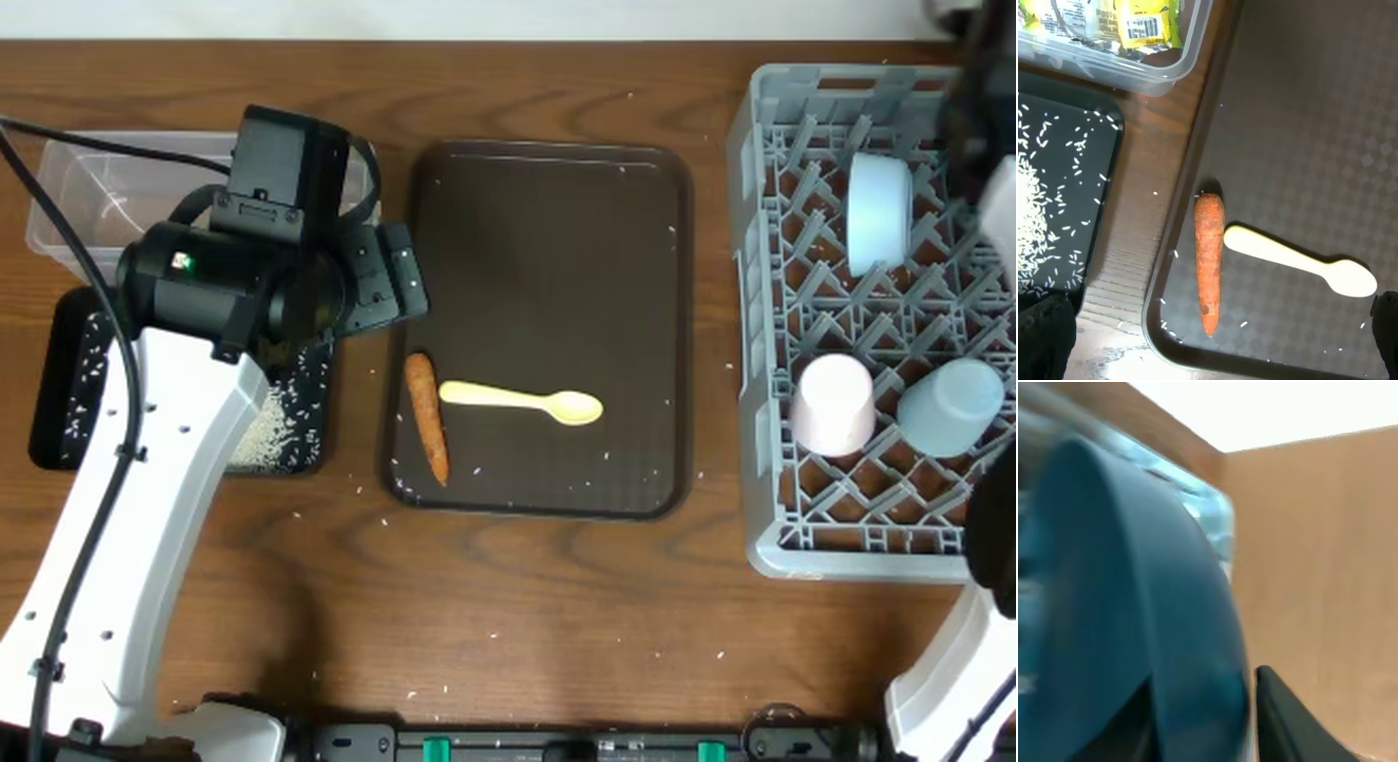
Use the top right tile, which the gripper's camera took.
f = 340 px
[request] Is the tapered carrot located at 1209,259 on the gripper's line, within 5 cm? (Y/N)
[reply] N
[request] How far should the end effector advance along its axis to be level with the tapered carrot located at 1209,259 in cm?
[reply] ~16.8 cm
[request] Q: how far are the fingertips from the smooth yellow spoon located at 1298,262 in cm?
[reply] ~25.1 cm
